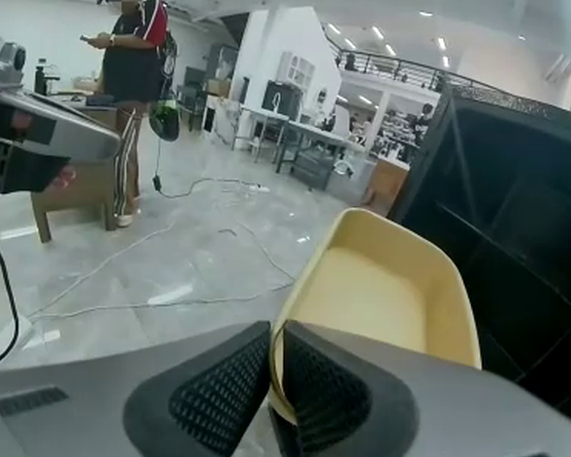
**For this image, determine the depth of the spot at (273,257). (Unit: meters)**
1.57 m.

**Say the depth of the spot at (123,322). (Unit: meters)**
0.83 m.

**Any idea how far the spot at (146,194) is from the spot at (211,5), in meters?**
4.58 m.

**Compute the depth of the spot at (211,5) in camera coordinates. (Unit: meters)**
3.43 m.

